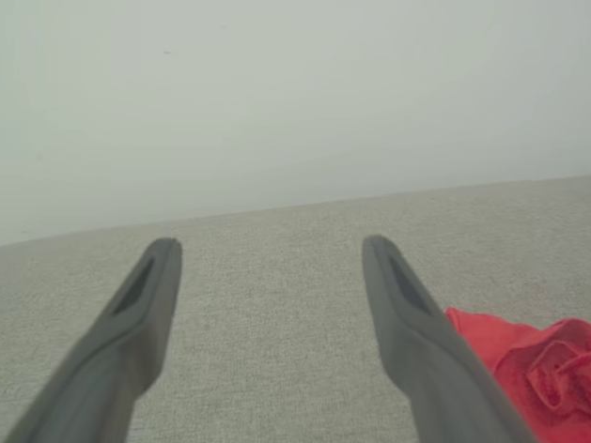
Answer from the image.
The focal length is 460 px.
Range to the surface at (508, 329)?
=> 10.1 in
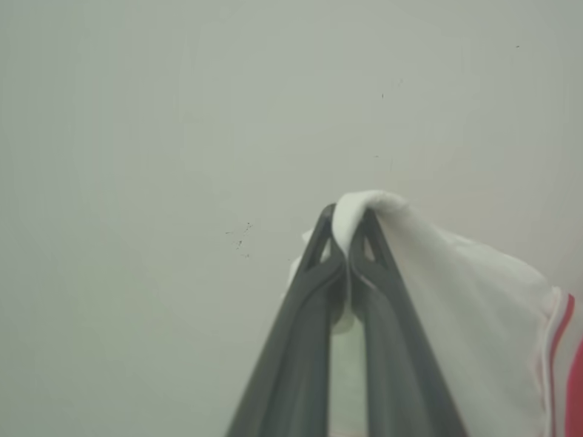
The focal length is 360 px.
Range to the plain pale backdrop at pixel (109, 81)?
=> 14.5 in
